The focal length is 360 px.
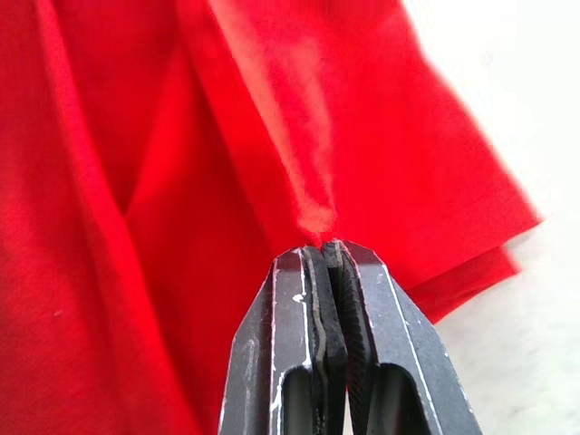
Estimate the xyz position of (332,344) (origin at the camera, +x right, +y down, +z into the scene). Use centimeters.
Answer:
(0.7, 2.3, 6.1)

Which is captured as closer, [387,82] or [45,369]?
[45,369]

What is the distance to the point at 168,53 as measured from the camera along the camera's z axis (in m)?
0.139

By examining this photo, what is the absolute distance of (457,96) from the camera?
138 millimetres

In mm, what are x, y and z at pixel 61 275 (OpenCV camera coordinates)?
(-76, 20, 117)

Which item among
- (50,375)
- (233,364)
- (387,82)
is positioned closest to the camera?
(233,364)

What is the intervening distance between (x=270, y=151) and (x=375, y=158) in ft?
0.127

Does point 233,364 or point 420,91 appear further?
point 420,91

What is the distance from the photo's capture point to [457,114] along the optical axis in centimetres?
13.3

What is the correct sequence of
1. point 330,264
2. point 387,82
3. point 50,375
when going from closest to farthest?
point 330,264 < point 50,375 < point 387,82

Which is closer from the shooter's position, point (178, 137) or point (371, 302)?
point (371, 302)

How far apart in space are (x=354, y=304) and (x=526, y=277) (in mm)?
93

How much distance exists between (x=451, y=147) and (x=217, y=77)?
8.9 centimetres

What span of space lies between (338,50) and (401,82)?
2.9cm

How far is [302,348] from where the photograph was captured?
58mm

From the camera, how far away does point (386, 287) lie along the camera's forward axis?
0.230ft

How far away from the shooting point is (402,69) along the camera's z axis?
13.9 centimetres

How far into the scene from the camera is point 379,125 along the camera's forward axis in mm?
133

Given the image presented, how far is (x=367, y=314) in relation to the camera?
64mm

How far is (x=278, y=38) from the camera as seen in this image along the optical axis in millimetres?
140

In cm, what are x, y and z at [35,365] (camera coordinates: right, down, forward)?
(-7.8, 4.6, 10.8)

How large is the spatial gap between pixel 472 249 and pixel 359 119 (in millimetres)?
61
